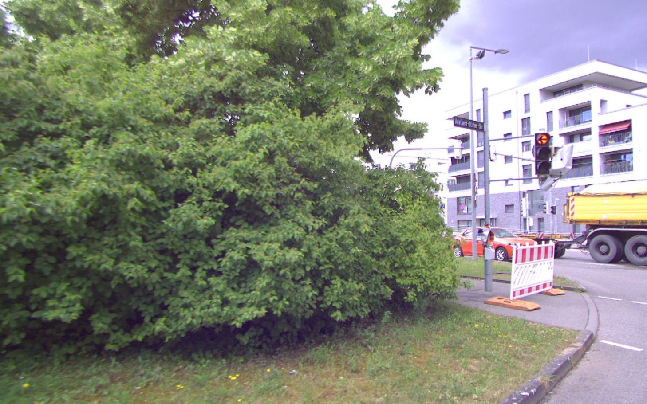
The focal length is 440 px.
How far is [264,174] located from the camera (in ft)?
15.9

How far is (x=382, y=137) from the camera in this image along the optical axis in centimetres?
1118

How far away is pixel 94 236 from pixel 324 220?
255 cm

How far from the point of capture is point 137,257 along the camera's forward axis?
430cm

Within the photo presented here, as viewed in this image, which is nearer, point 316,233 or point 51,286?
point 51,286

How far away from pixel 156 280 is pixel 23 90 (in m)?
2.30

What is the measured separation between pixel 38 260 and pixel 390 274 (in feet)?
13.3

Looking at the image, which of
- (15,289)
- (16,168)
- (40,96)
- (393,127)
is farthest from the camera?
(393,127)

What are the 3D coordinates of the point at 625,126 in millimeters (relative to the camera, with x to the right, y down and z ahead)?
(30712, -7370, 45416)

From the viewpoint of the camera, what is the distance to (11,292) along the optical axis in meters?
4.03

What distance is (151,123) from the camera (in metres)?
5.10

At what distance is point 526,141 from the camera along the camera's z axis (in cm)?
5600

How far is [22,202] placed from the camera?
3.71 meters

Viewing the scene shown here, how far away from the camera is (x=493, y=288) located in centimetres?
944

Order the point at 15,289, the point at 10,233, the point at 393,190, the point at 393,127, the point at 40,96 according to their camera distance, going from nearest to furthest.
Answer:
the point at 10,233
the point at 15,289
the point at 40,96
the point at 393,190
the point at 393,127

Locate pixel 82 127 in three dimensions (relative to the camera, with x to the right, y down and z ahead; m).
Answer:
(-2.86, -0.84, 5.25)

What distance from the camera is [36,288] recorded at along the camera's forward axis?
3887 millimetres

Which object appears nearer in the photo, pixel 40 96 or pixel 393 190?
pixel 40 96

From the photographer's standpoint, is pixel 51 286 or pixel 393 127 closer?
pixel 51 286

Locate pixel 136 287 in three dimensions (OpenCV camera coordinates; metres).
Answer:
(-1.91, 0.84, 4.46)

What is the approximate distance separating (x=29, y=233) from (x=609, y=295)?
10.0m

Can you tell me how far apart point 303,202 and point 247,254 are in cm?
124

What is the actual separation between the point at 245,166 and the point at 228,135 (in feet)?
2.63
